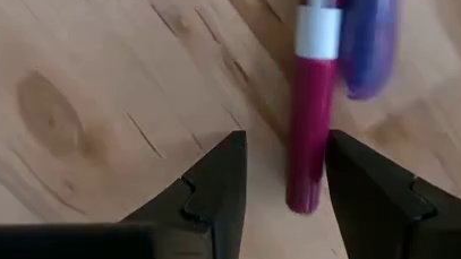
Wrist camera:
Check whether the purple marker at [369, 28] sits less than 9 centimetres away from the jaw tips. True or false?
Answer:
True
